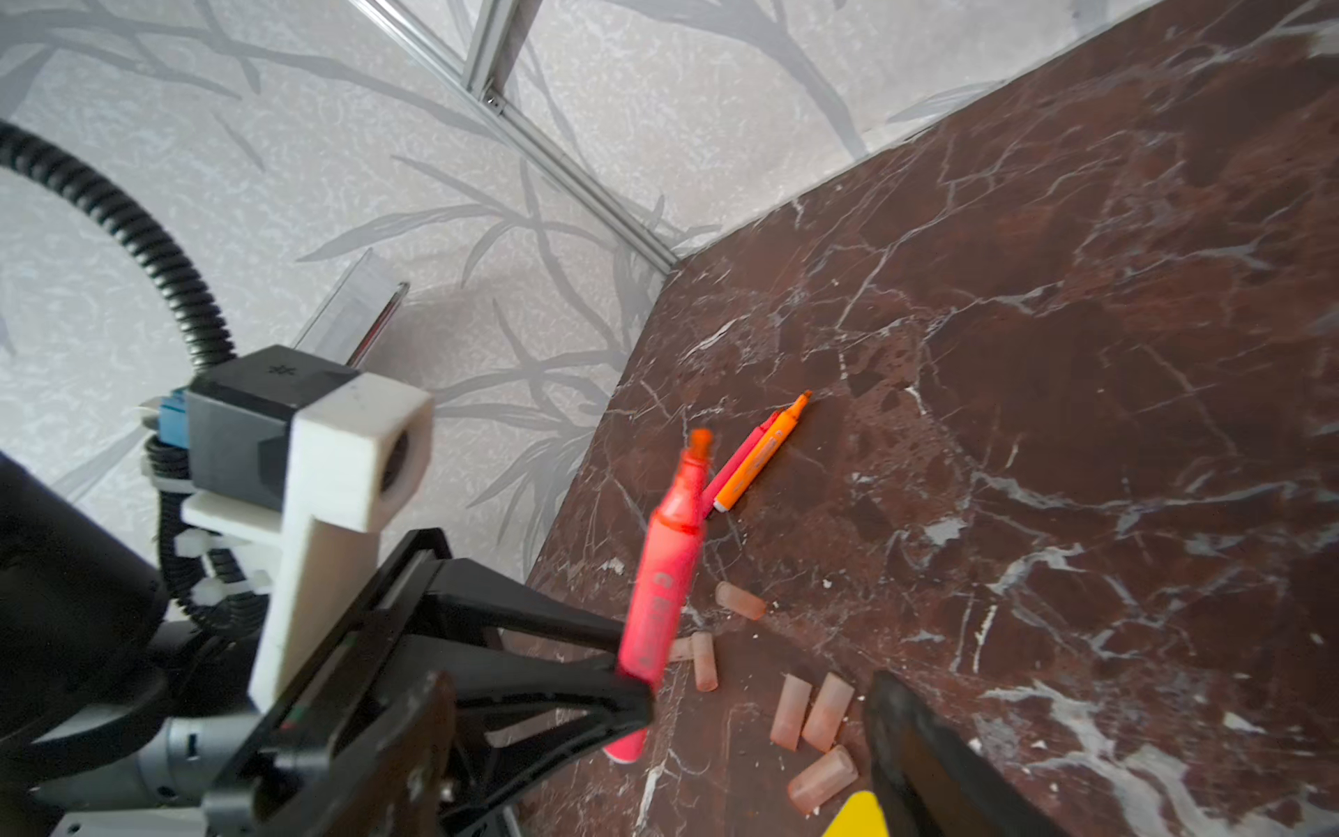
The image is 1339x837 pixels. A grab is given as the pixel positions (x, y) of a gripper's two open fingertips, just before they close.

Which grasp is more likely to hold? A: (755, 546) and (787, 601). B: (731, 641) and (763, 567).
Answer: B

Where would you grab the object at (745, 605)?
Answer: [[737, 629], [755, 578]]

